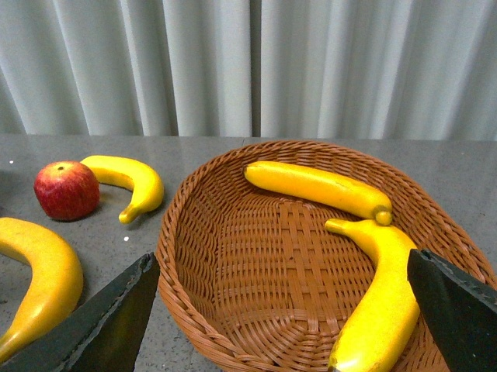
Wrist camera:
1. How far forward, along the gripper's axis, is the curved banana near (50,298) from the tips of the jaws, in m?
0.087 m
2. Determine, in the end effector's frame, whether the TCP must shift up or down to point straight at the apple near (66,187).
down
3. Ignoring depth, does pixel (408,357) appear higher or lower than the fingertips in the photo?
lower
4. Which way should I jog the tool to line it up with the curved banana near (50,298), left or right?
left
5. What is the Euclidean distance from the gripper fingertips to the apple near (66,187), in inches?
13.6 in
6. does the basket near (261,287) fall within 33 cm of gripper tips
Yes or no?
yes
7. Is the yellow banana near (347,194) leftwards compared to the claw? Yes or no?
no
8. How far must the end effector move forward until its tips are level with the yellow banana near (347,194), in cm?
22.2 cm
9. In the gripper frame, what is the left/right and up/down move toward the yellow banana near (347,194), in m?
0.102 m right; 0.108 m down
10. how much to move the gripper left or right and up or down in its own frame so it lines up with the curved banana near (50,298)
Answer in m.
0.162 m left; 0.122 m down
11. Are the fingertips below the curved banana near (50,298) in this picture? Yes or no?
no
